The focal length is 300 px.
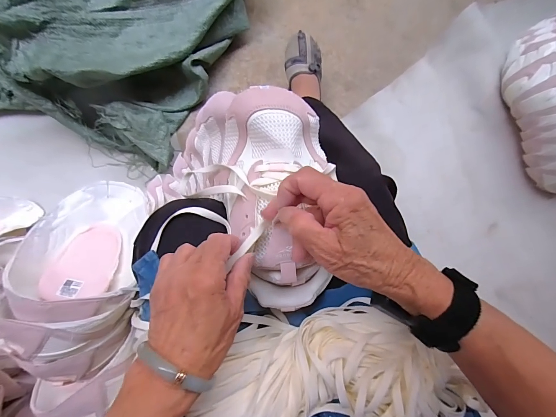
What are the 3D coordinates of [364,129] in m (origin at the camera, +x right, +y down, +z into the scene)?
(0.212, -0.193, 0.738)

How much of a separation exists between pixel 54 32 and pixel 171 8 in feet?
0.78

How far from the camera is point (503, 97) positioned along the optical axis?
2.446ft

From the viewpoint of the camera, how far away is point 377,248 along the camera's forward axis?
0.723 ft

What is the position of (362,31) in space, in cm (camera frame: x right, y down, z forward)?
(22.4, -46.9, 79.4)

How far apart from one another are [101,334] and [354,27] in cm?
87.2

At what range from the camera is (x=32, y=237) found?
0.42m

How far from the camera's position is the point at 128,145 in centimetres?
69.2

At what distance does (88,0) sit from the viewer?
61.0 cm

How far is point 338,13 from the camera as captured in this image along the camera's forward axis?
79.8cm

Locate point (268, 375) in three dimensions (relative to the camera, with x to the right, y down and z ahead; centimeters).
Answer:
(-0.9, 16.7, 29.9)

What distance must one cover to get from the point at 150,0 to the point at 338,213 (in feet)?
2.30

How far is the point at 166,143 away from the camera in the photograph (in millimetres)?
651

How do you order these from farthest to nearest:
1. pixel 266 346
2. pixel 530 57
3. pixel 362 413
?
pixel 530 57 > pixel 266 346 > pixel 362 413

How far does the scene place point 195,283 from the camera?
0.23 metres

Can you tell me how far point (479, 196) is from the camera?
0.75 m

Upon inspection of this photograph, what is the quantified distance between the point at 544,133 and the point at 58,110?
1.07 metres

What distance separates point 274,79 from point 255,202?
571 mm

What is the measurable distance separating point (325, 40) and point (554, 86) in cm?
52.4

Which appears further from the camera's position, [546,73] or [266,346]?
[546,73]

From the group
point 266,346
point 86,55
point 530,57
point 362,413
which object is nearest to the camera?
point 362,413

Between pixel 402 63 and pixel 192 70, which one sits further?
pixel 402 63
